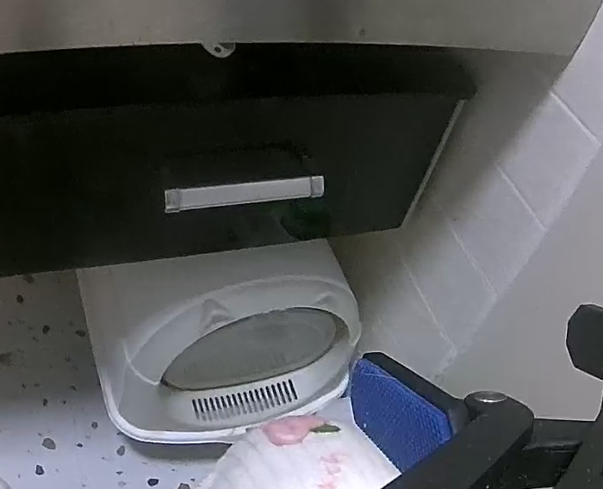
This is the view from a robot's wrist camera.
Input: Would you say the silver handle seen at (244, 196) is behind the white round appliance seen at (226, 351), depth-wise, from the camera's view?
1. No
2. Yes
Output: 1. No
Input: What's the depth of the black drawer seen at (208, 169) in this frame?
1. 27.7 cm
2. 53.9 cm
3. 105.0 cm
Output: 2. 53.9 cm
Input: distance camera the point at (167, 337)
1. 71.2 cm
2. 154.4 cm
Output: 1. 71.2 cm
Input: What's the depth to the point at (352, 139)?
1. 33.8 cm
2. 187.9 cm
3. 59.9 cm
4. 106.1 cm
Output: 3. 59.9 cm
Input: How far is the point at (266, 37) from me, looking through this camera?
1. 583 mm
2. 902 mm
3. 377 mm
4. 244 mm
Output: 3. 377 mm
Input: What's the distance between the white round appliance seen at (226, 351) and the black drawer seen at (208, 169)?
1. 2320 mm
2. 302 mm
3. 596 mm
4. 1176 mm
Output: 2. 302 mm
